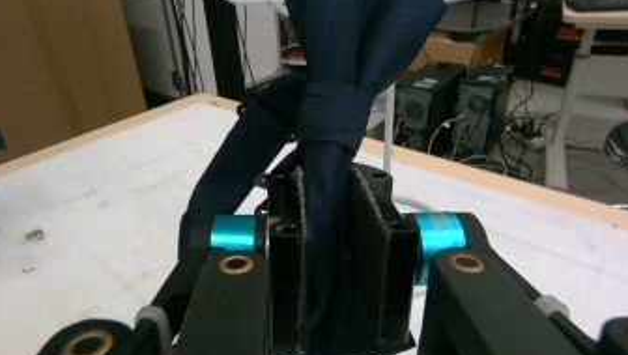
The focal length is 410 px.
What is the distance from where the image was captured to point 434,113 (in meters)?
1.64

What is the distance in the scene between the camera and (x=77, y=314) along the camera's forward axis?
11.57 inches

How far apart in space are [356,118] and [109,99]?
212.5 cm

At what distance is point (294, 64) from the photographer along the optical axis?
2903 mm

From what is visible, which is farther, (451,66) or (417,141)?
(451,66)

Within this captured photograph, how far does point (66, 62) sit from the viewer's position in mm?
1730

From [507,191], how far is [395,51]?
36.8cm

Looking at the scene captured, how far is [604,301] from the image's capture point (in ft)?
0.98

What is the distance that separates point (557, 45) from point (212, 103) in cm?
236.6

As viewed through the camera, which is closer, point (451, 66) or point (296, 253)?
point (296, 253)

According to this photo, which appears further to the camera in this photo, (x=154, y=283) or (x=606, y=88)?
(x=606, y=88)

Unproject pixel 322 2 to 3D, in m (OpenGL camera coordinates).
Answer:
(0.002, 0.041, -0.095)

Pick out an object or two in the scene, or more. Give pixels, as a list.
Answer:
- dark navy cloth band [335, 101]

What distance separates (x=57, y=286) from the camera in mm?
320

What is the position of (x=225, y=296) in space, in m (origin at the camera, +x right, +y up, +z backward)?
(-0.013, -0.018, -0.060)

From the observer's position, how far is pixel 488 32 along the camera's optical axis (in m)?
2.38

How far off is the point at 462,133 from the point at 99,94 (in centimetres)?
166.7

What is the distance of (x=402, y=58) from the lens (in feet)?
0.35
